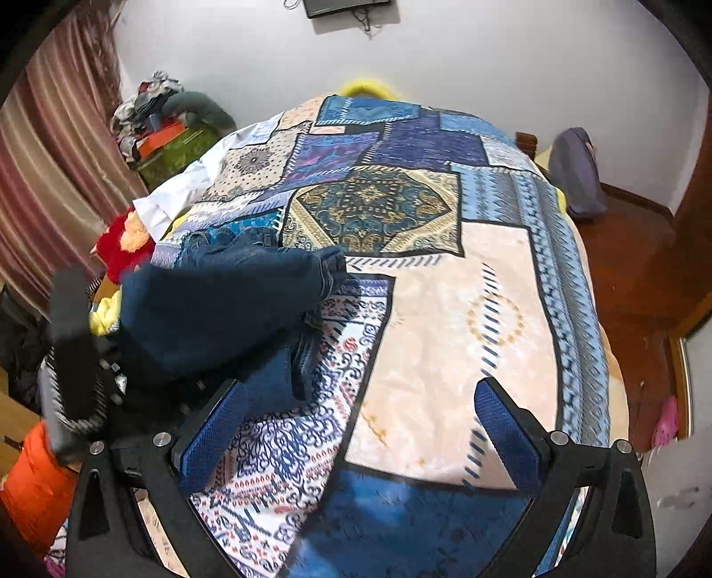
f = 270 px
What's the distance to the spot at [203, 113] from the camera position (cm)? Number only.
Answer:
116.6
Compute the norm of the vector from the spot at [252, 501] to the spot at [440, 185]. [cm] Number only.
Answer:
43.3
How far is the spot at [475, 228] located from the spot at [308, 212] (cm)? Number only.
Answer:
22.3
